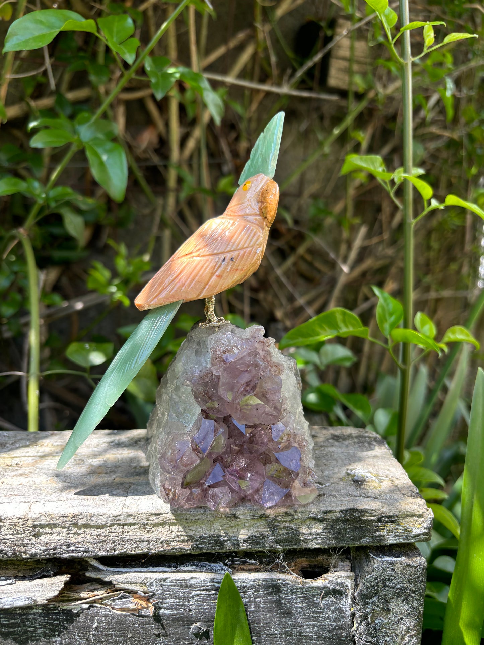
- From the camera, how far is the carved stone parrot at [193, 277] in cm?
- About 24.2 centimetres
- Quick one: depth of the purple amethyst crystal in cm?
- About 23.5 centimetres
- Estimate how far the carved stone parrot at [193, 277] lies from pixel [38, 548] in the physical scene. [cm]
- About 10.3 centimetres
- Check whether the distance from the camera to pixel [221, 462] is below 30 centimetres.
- Yes
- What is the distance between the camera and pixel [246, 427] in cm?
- About 23.5 centimetres
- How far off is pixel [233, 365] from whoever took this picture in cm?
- About 23.1 centimetres
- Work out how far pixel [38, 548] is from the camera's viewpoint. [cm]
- About 23.1 centimetres
